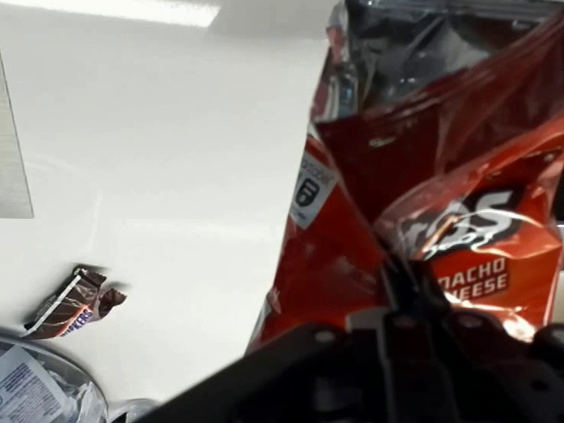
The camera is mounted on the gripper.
point column 335, row 253 further than 3 inches from cam
(Y/N)
Y
Does the camera see point column 85, row 282 at a greater distance than the packet @ column 479, row 191? (Y/N)
Y
Who's farther from the camera here, point column 478, row 79 or point column 207, row 411?
point column 478, row 79
How far into the scene is point column 157, row 162, counting from the camera? No need to be exact. Say it as you would aloud.
thirteen inches
